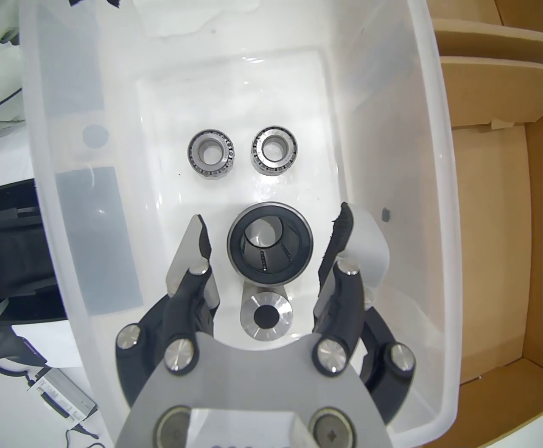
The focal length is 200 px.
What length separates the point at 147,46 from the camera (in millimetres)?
146

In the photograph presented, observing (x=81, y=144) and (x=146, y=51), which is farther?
(x=81, y=144)

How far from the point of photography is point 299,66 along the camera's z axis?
0.175m

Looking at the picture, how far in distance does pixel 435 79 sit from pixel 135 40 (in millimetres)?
194

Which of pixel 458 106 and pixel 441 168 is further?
pixel 458 106

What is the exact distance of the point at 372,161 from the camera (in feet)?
0.465

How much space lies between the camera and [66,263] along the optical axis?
0.087 m

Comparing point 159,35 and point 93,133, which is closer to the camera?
point 159,35

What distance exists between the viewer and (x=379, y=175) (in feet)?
0.449

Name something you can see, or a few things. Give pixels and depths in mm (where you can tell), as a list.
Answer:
- large black ring-shaped sleeve [270,243]
- bin [442,213]: 93 mm

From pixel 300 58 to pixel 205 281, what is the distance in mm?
199

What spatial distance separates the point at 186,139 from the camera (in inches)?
6.97

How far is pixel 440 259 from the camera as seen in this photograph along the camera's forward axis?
3.83 inches

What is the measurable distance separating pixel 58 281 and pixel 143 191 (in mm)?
108

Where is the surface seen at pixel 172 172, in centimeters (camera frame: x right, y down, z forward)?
(-8.2, -3.9, 17.9)

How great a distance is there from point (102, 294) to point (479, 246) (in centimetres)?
37.9

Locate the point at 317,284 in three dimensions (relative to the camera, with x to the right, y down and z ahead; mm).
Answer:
(50, 65, 192)

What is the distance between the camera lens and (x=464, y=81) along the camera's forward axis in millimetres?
125
